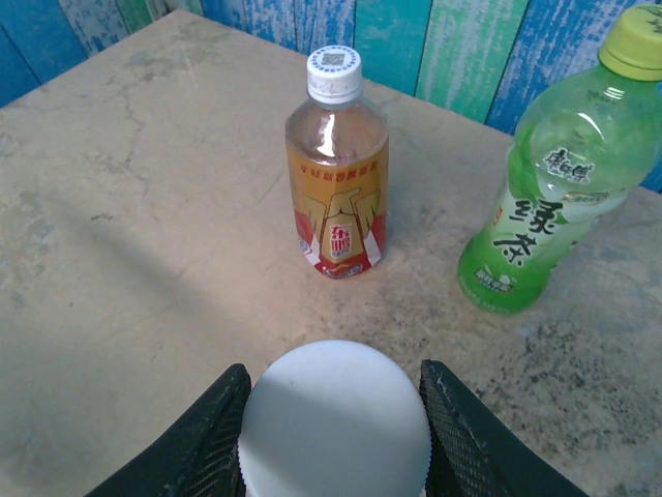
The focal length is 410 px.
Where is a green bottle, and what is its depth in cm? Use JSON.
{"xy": [587, 144], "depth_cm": 18.9}
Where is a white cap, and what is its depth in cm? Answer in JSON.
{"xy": [334, 425], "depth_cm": 8.3}
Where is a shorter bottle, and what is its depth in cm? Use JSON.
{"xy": [336, 135], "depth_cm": 23.5}
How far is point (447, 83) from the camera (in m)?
0.474
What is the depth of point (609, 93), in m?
0.179
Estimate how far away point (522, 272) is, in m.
0.274
